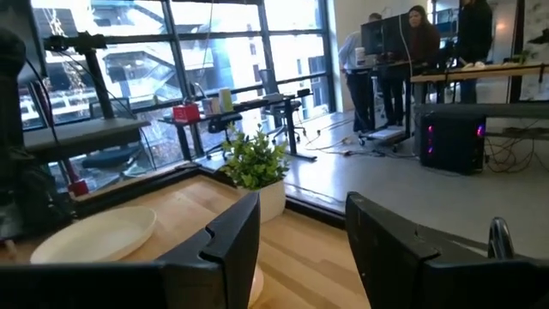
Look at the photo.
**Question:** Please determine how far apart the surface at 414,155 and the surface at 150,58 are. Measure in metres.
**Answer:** approx 3.169 metres

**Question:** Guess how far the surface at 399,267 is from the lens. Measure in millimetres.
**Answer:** Close to 67 millimetres.

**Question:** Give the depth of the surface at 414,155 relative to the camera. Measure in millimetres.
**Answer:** It's 2973 millimetres away.

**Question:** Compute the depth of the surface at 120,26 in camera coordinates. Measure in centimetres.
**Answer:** Maybe 301.0 centimetres.

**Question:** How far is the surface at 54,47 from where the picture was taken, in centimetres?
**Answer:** It's about 105.8 centimetres away.

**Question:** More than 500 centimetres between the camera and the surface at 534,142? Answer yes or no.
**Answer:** No.

